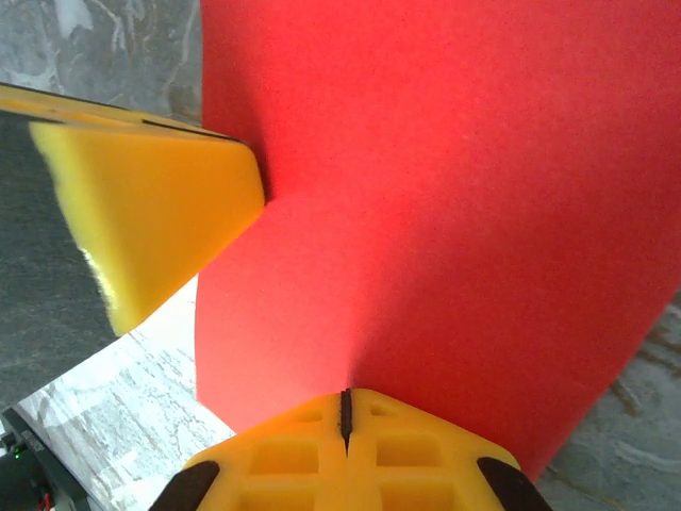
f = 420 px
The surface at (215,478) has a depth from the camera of 0.06 metres.
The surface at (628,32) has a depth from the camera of 0.05 metres.
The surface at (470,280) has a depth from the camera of 0.07 metres.
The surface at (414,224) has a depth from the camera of 0.07 metres.
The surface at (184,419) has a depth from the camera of 0.16 metres.
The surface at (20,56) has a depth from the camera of 0.15 metres.
